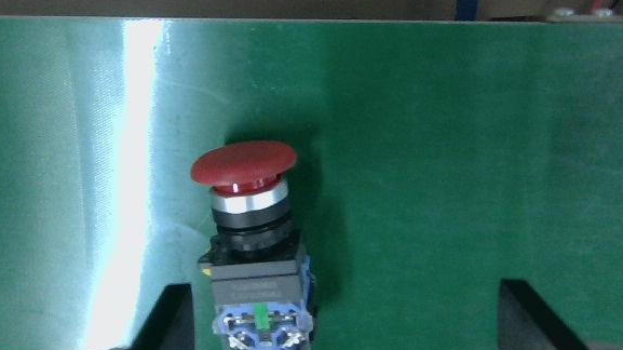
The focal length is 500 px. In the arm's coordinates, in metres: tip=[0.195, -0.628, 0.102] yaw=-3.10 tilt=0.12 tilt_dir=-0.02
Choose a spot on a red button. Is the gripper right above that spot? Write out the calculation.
Red button: pixel (244, 166)
Going straight down, the gripper lands at: (347, 248)
Gap right in the image ≈ -0.031 m
Gap up in the image ≈ 0.039 m
Image right, in the arm's axes = (cos(yaw), sin(yaw)) = (cos(-3.10), sin(-3.10)) = (-0.999, -0.042)
Image up, in the arm's axes = (-sin(yaw), cos(yaw)) = (0.042, -0.999)
Move = gap right × image right + gap up × image up = -0.031 × (-0.999, -0.042) + 0.039 × (0.042, -0.999) = (0.033, -0.038) m
New position = tip + move = (0.195, -0.628) + (0.033, -0.038) = (0.228, -0.666) m
Distance to move = √(0.033² + (-0.038)²) = 0.050 m
Lined up (within 0.02 m)? 0.050 ≥ 0.02, so no
